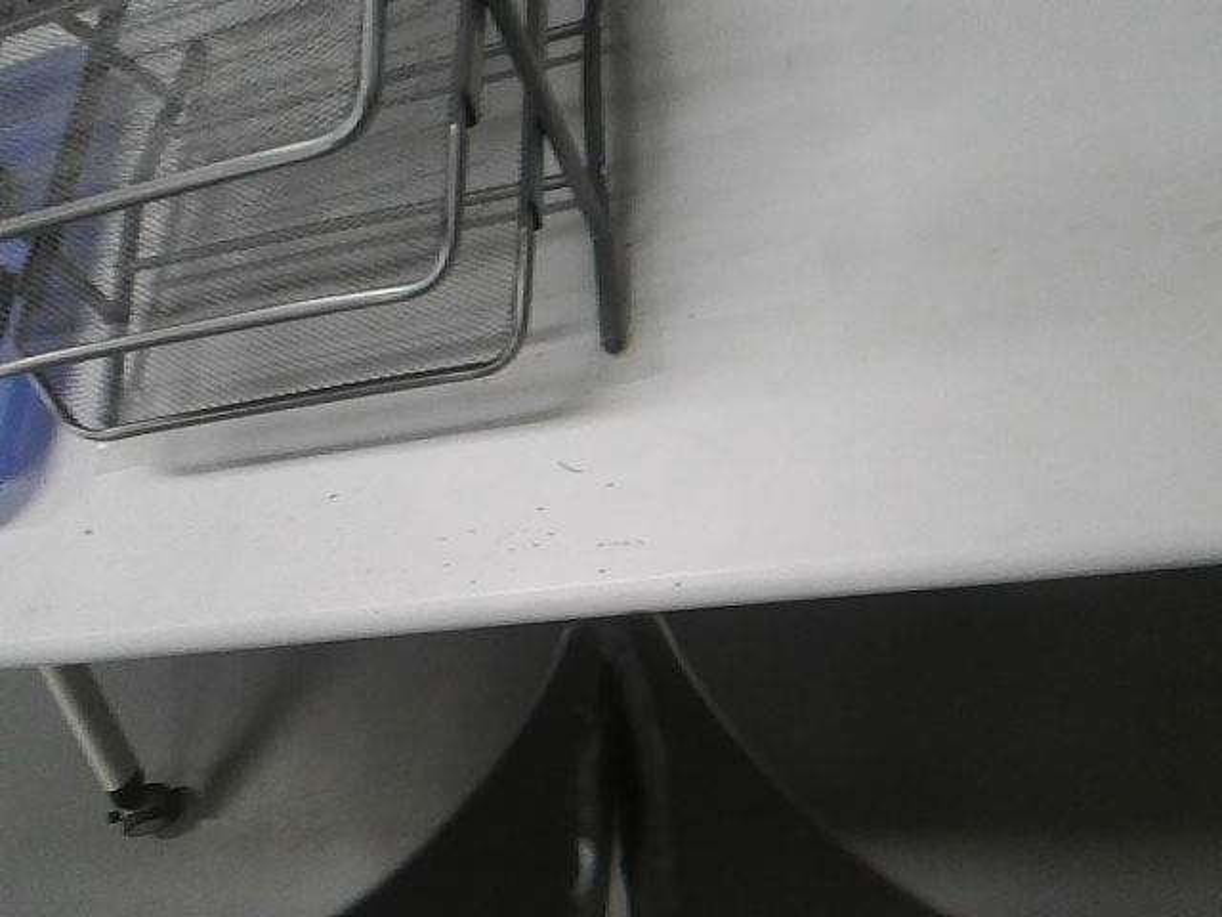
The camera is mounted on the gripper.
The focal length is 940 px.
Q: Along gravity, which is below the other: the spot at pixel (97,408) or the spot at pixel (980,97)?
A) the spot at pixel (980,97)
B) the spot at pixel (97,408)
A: A)
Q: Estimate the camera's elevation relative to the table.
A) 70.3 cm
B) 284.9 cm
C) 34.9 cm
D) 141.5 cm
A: C)
